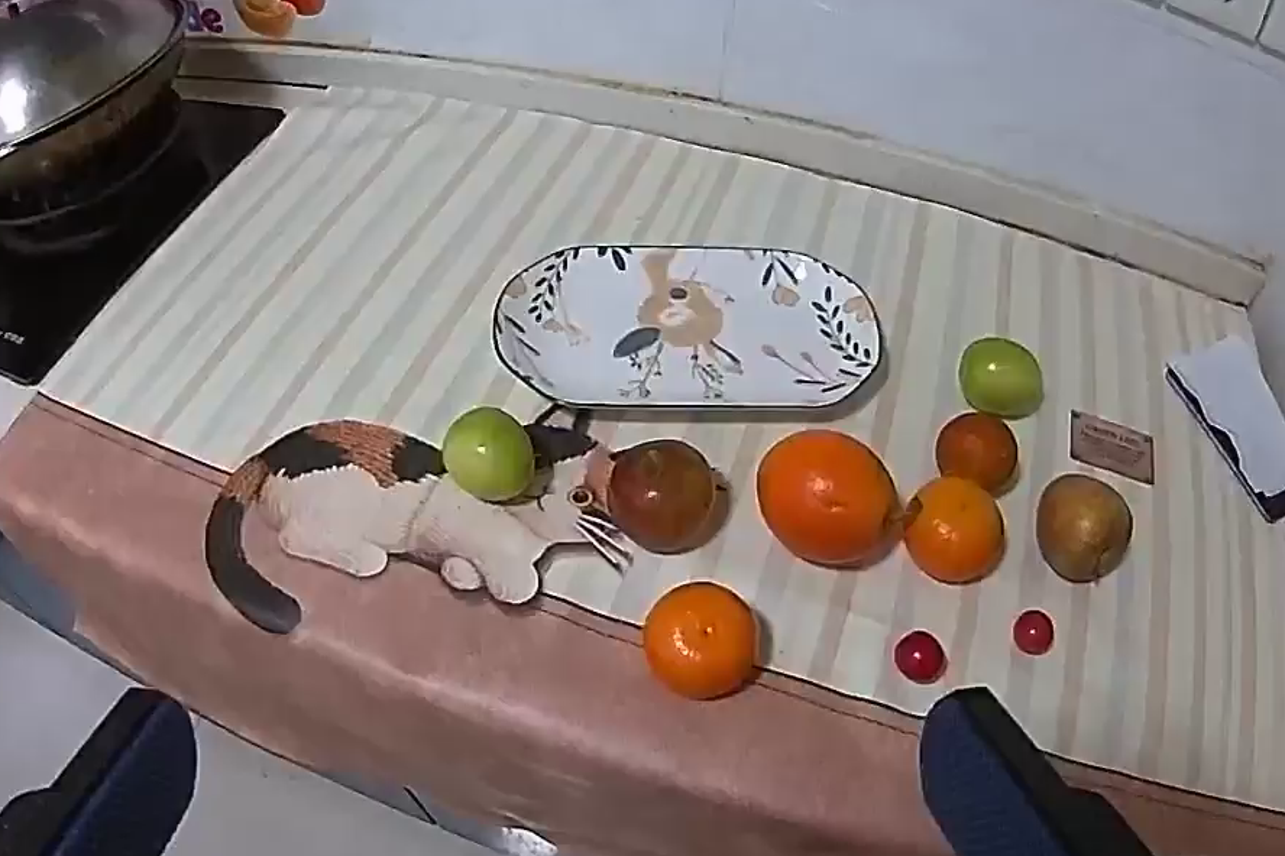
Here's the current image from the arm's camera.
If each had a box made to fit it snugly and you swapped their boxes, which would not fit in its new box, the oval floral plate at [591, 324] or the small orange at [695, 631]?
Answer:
The oval floral plate
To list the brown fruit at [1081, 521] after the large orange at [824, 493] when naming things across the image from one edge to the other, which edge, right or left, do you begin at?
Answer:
Left
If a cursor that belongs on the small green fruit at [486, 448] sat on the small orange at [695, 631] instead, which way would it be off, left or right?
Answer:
Right
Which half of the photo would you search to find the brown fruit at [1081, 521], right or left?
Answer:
Right
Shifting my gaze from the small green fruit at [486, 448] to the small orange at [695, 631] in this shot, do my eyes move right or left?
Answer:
Right
